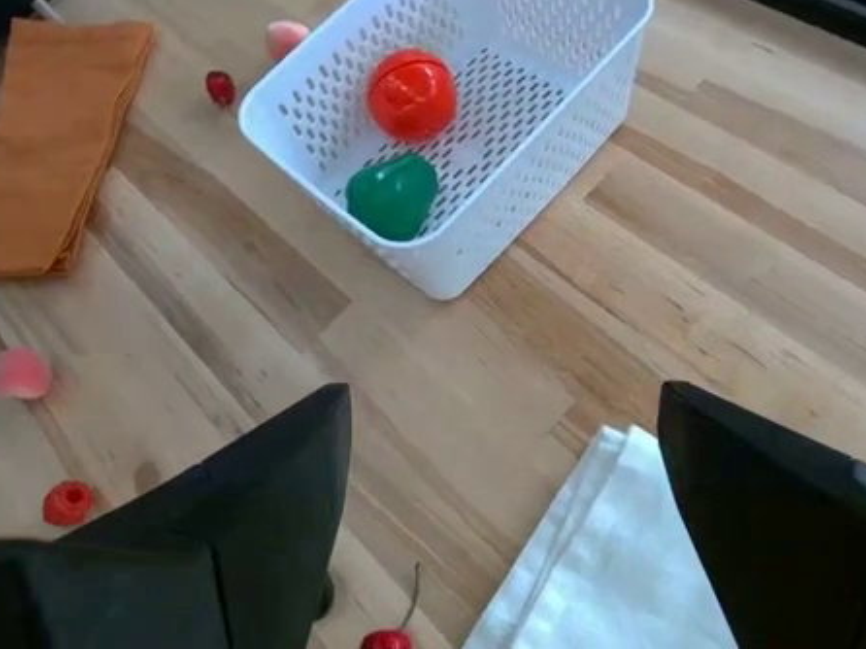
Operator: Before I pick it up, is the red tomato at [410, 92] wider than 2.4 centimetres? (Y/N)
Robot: Y.
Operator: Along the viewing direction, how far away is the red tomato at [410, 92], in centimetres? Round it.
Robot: Around 37 centimetres.
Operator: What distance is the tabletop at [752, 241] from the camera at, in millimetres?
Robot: Around 342 millimetres.
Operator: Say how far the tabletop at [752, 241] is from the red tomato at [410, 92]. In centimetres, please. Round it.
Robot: Around 21 centimetres.
